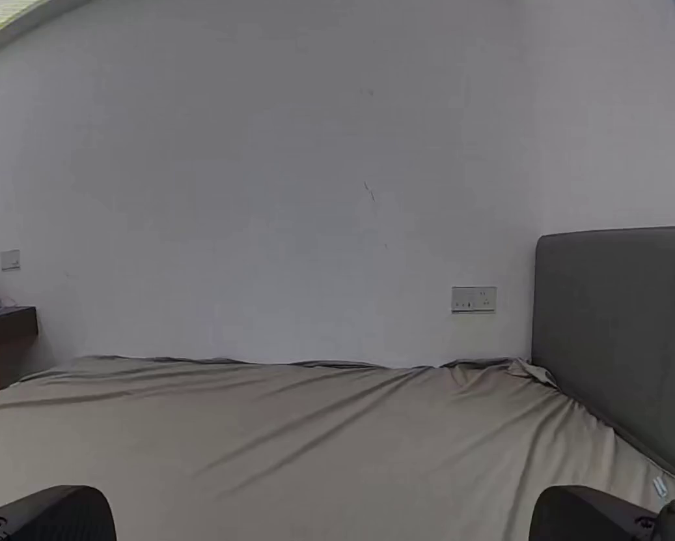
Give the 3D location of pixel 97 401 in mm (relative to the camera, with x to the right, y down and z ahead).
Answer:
(-740, 385, 930)

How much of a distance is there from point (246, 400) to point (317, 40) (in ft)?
4.45

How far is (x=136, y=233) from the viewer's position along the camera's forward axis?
4.559 feet

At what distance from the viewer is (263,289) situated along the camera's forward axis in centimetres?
137.8

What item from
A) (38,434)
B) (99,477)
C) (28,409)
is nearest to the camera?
(99,477)

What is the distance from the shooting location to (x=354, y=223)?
53.30 inches

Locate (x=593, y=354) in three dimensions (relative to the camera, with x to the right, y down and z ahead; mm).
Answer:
(733, 214, 879)

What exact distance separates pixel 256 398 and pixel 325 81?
1.17 m

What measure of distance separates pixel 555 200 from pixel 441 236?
50.2 centimetres

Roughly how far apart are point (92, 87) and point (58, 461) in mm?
1605

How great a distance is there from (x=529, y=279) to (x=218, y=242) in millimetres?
1211

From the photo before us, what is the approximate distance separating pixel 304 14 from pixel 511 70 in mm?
859

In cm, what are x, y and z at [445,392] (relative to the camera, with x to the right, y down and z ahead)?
(34.1, 37.1, 108.2)

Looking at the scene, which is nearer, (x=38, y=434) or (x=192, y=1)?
(x=38, y=434)

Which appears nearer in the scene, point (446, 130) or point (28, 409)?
point (28, 409)

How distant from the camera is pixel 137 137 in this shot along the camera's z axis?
53.96 inches

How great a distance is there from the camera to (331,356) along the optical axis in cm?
138.1

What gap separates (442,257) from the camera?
1346mm

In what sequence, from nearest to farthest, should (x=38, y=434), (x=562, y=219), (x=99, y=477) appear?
1. (x=99, y=477)
2. (x=38, y=434)
3. (x=562, y=219)

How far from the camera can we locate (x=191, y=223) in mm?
1377

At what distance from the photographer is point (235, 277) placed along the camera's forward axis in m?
1.38

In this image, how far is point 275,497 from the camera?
56.6cm
